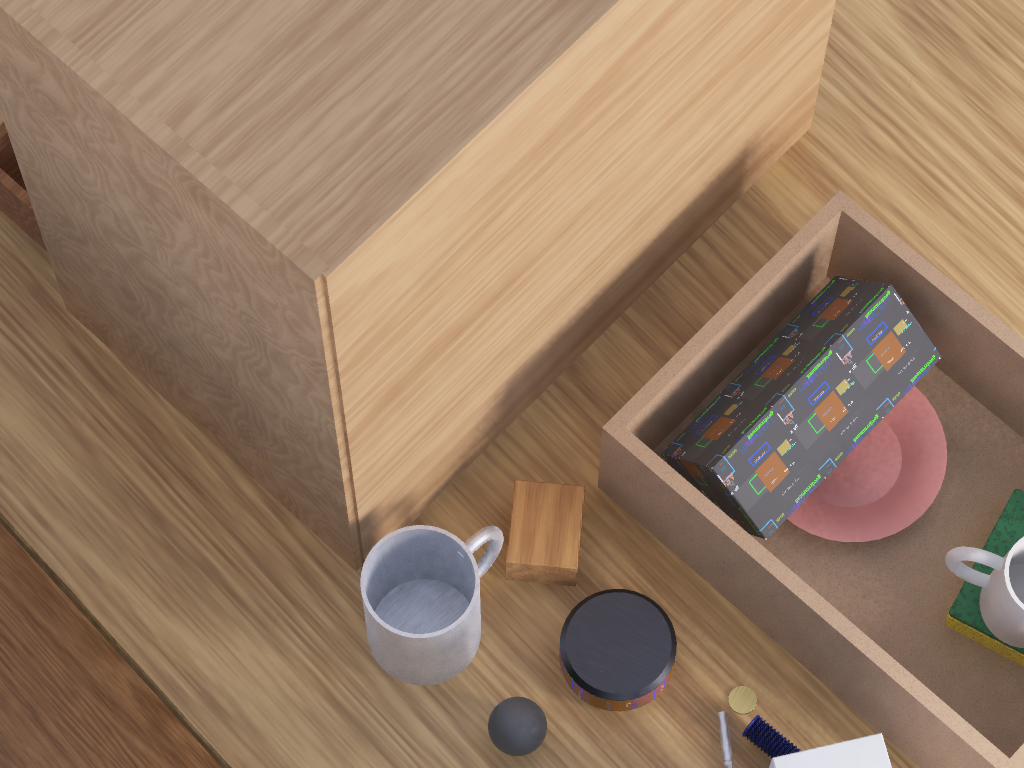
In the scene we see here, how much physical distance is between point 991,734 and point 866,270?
359mm

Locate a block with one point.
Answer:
(545,532)

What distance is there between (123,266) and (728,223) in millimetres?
515

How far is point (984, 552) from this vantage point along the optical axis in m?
2.136

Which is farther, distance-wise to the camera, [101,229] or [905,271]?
[905,271]

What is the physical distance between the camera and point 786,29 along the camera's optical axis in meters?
2.162

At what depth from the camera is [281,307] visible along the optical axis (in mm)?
1869

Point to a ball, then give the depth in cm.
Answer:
(517, 726), 216.2 cm

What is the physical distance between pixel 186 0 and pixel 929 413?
2.359ft

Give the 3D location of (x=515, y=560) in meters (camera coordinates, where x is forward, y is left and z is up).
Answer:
(2.211, -0.003, -0.129)

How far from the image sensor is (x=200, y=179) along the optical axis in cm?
179.9

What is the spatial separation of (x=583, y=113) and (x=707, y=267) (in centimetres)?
43.2

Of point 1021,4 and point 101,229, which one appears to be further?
point 1021,4

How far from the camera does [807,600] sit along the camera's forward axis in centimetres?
211.7

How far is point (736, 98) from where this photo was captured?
2.181 meters

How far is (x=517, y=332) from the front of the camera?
7.049ft

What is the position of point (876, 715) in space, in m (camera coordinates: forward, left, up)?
(2.180, -0.263, -0.239)

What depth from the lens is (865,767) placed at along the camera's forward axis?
199.1 centimetres
